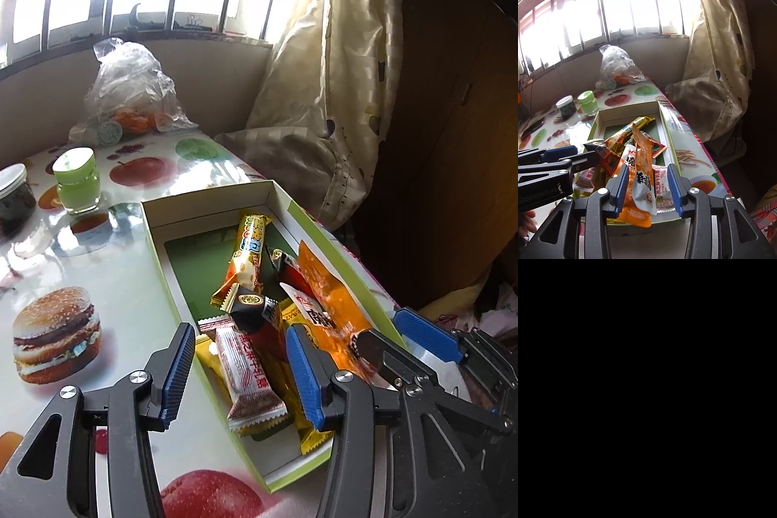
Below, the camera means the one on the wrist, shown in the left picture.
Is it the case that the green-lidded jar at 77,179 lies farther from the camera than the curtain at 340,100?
No
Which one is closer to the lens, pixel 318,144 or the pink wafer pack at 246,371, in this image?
The closer one is the pink wafer pack at 246,371.
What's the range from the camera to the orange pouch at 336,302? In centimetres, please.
Its depth is about 15.9 cm.
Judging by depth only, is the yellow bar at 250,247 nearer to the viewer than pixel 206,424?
No
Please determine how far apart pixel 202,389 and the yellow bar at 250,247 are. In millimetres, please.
About 116 mm.
